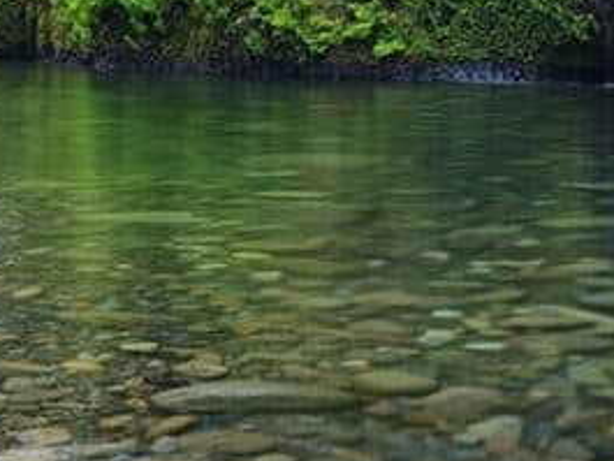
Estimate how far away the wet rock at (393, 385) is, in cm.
303.7
